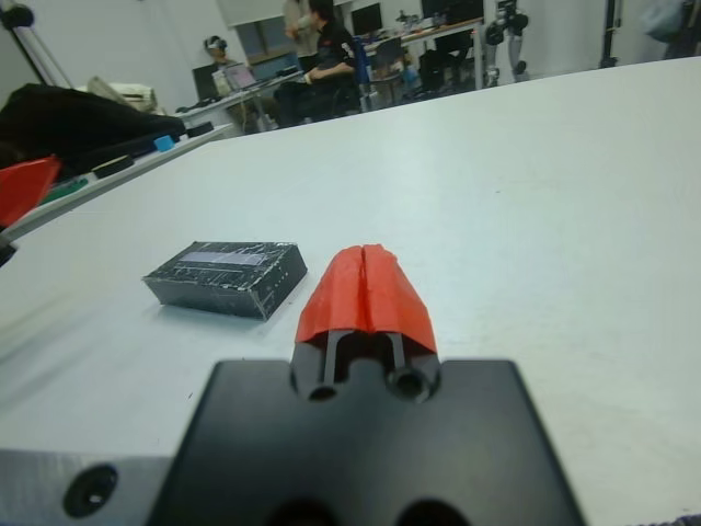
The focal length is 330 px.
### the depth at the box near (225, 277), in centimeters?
The camera is 22.5 centimeters from the box near (225, 277).

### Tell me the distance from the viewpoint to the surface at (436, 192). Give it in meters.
0.305 meters or so.

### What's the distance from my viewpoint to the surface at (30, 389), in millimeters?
The depth is 219 millimeters.

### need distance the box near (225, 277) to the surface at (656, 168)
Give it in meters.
Roughly 0.327 meters.

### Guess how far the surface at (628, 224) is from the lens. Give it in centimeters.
Roughly 19.6 centimeters from the viewpoint.

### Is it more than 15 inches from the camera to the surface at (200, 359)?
no

